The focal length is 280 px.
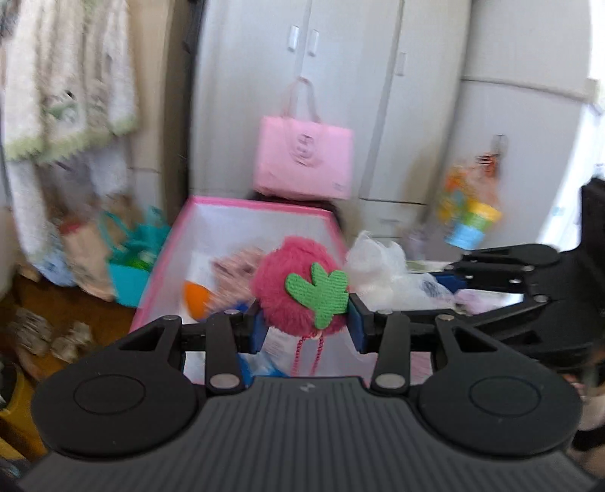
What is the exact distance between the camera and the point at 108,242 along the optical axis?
2.697ft

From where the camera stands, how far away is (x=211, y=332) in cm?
8.7

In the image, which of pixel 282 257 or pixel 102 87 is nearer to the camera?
pixel 282 257

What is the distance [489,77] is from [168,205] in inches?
58.89

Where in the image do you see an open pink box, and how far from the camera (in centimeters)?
(212,212), 39.7 centimeters

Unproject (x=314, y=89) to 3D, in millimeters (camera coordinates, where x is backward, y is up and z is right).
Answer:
(-914, 511, 34)

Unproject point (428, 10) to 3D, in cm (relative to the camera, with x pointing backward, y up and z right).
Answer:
(-78.5, 89.3, 49.8)

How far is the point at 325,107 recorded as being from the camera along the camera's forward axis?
3.140 ft

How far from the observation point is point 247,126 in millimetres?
940

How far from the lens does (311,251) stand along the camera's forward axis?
0.468ft

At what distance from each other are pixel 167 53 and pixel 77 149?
53.0 cm

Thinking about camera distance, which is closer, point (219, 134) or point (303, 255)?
point (303, 255)

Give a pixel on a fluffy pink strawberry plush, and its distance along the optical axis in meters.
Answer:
(287,276), 0.126 meters

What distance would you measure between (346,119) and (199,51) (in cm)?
59.4

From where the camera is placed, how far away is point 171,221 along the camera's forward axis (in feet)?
4.054

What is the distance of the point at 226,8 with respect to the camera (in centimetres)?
69.6

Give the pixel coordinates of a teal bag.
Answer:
(132, 261)

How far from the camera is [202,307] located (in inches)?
12.25

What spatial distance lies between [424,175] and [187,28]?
4.131ft

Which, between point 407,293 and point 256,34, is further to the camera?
point 256,34
